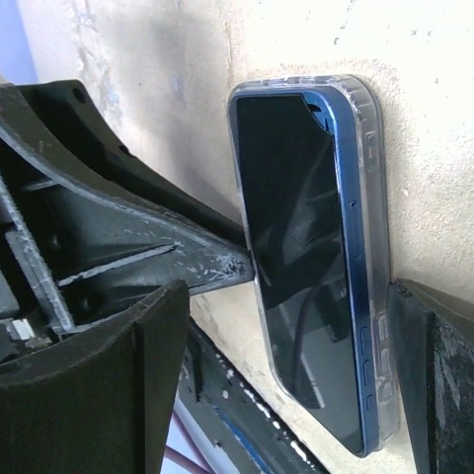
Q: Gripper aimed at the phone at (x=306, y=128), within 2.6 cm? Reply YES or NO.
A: NO.
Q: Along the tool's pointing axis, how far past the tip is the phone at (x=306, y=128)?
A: About 0.031 m along the axis.
